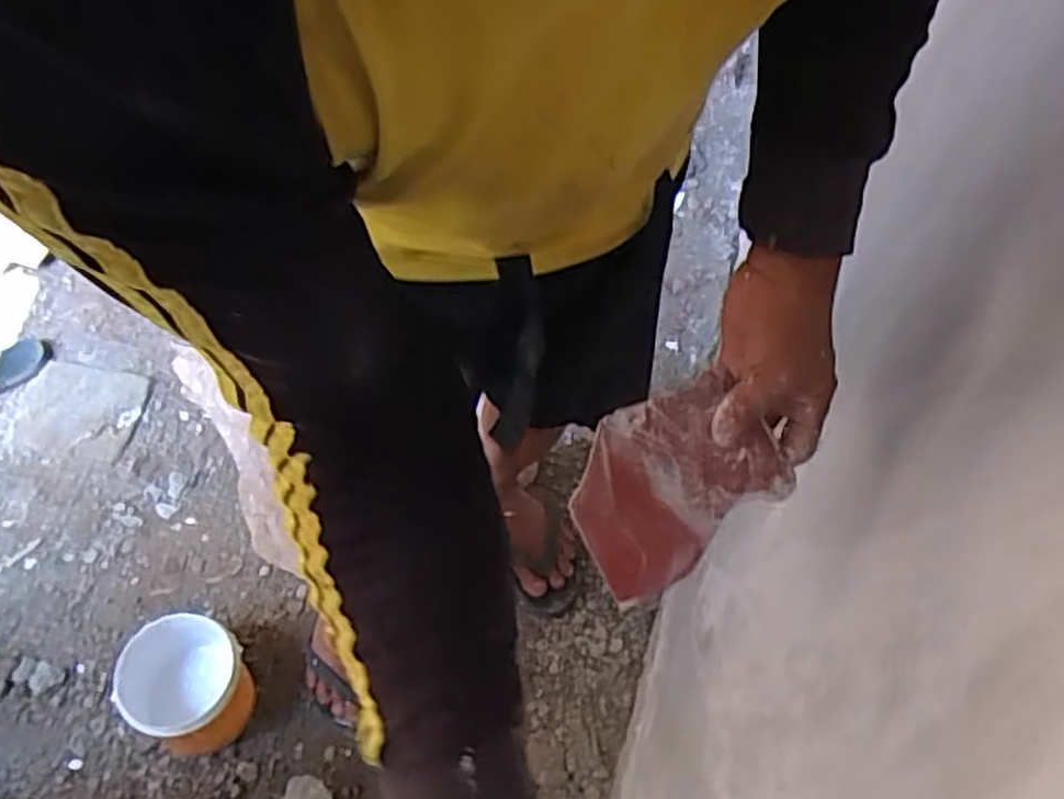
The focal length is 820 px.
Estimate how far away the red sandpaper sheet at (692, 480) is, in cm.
55.0
